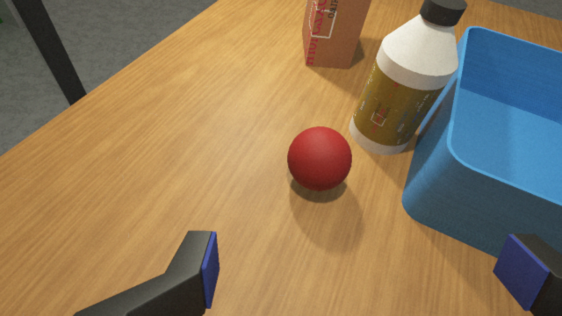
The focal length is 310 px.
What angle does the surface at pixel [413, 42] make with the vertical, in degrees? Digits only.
35

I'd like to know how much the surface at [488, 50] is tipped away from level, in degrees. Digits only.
90

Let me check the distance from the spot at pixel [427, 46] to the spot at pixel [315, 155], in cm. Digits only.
12.0

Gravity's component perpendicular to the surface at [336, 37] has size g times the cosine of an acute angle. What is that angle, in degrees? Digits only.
90

